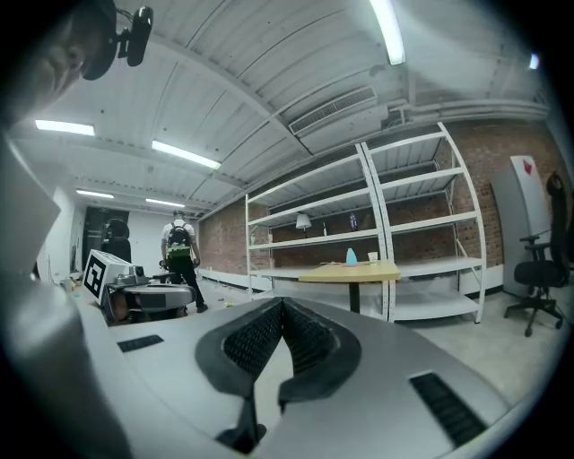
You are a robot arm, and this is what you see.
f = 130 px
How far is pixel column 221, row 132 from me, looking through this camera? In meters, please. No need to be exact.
approximately 1.8 m
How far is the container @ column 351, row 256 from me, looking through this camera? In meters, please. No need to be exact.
approximately 1.0 m
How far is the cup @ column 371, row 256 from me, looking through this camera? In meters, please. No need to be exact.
approximately 0.9 m
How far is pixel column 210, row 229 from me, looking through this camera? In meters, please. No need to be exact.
approximately 4.8 m
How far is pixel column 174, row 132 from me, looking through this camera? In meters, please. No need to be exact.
approximately 1.6 m
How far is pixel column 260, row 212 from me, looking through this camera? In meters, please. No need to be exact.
approximately 3.1 m
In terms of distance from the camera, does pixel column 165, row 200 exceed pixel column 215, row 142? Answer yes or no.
yes
